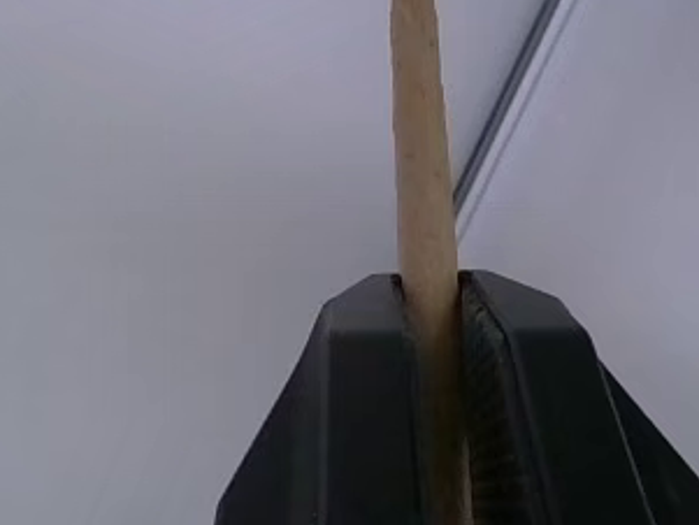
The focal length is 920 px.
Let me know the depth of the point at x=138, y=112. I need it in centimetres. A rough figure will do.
56cm
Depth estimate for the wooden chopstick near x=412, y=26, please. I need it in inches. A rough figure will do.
4in
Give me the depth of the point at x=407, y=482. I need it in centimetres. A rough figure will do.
6cm
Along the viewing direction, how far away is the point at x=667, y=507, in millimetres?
68mm
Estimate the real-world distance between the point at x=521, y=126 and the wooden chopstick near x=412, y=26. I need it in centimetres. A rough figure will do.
64cm
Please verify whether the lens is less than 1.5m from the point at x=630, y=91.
yes
